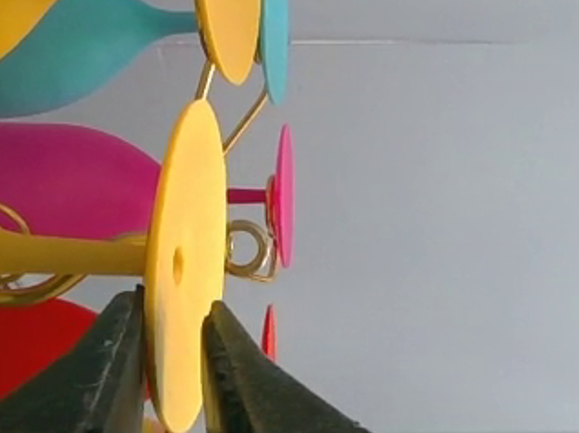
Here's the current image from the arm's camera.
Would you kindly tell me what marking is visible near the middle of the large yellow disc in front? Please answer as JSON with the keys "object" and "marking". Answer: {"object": "large yellow disc", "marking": "small darker oval spot"}
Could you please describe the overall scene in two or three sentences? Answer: Several brightly coloured stemmed glasses lie sideways in the view, apparently held in a wire rack. Dark gripper jaws reach in from the bottom edge, on either side of one glass's round base. Behind everything is a plain, pale grey surface.
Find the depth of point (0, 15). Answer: about 8.3 inches
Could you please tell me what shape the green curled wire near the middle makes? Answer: The curled wire is actually gold-coloured rather than green, and it makes a round loop.
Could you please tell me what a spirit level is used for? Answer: A spirit level is used to check whether a surface is perfectly horizontal or vertical.
